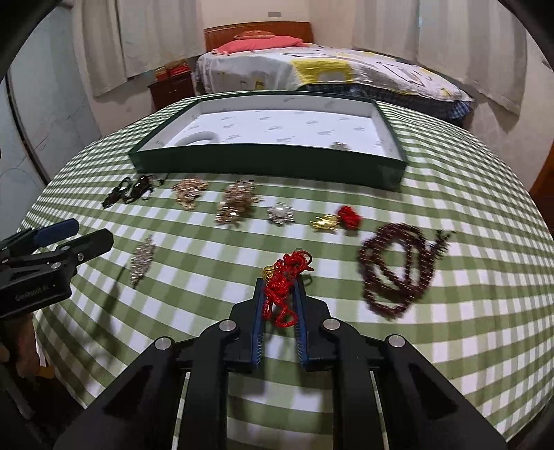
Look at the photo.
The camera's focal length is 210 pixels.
Prompt: What's the length of the vector from the tray @ [263, 161] to the bed @ [329, 69]?
Options: 2126 millimeters | 1089 millimeters | 286 millimeters | 558 millimeters
Response: 558 millimeters

Prompt: When you look at this photo, can you tell me which of the two, the spot at pixel [269, 216] or the bed @ [329, 69], is positioned farther away from the camera that took it?
Options: the spot at pixel [269, 216] | the bed @ [329, 69]
Response: the bed @ [329, 69]

Prompt: If I'm looking through this camera, how far away is the spot at pixel [115, 179]?
Options: 374 millimeters | 244 millimeters
Response: 244 millimeters

Prompt: Along the viewing direction, how far away is the spot at pixel [108, 285]?
Options: 69 millimeters | 266 millimeters | 136 millimeters
Response: 136 millimeters

Prompt: So how far away from us is the tray @ [263, 161] in this picture?
Options: 32 millimeters | 59 millimeters | 195 millimeters | 107 millimeters
Response: 195 millimeters

